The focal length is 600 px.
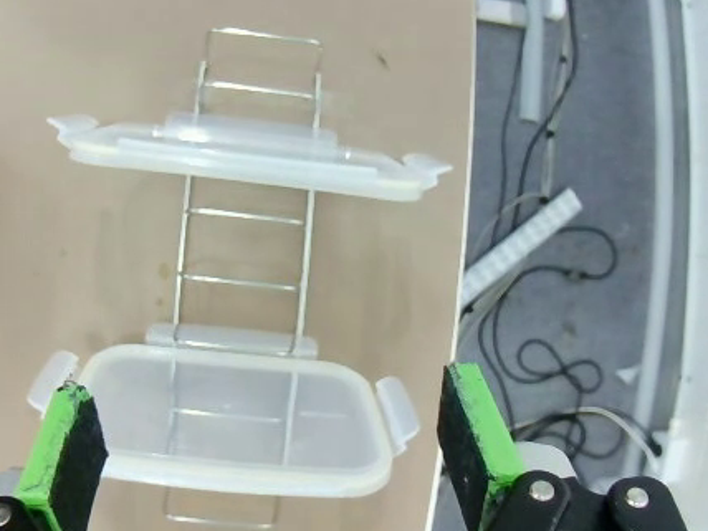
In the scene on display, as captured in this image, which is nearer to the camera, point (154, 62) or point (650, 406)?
point (154, 62)

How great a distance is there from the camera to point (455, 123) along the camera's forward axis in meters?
0.456

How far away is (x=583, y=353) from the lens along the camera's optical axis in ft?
5.253

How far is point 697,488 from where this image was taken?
1.511 meters

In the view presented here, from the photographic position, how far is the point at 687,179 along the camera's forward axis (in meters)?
1.645

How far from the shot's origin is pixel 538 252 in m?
1.583

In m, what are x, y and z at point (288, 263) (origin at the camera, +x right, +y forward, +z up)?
(-0.048, 0.437, 0.001)

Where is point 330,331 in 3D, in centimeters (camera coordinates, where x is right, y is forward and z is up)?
(-1.7, 44.2, -4.9)

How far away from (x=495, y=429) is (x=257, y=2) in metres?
0.412

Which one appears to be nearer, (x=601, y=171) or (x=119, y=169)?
(x=119, y=169)

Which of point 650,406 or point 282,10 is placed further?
point 650,406

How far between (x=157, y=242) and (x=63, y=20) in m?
0.197

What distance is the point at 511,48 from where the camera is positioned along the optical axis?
1.572m

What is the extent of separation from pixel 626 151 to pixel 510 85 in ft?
1.312

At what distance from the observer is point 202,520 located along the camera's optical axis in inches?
16.74

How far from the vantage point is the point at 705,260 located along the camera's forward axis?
1.581m

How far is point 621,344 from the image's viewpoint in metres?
1.614

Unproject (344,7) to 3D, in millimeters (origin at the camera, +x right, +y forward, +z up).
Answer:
(-4, 444, 203)

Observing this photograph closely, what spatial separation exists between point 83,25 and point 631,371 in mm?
1657

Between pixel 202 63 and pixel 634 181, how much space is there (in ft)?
4.983

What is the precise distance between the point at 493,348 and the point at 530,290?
7.28 inches
